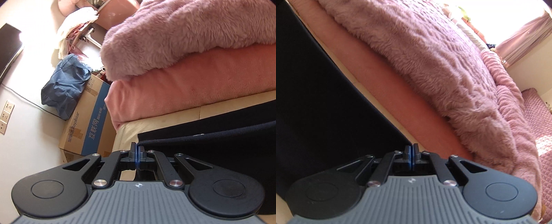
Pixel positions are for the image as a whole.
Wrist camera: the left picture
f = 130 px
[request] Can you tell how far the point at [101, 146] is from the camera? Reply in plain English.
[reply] 96.6 centimetres from the camera.
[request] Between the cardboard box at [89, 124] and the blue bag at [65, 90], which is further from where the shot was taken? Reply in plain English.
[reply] The cardboard box sits farther back.
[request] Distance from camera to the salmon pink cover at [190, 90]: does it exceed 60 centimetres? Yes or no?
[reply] No
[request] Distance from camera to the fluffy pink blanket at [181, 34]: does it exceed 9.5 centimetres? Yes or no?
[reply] Yes
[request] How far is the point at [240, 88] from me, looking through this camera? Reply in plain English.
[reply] That's 16.9 centimetres.
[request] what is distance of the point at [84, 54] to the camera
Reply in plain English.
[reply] About 117.5 centimetres from the camera.
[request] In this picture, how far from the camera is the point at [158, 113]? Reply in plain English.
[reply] Estimated at 28.2 centimetres.
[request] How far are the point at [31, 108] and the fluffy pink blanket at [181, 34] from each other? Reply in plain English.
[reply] Approximately 113.5 centimetres.
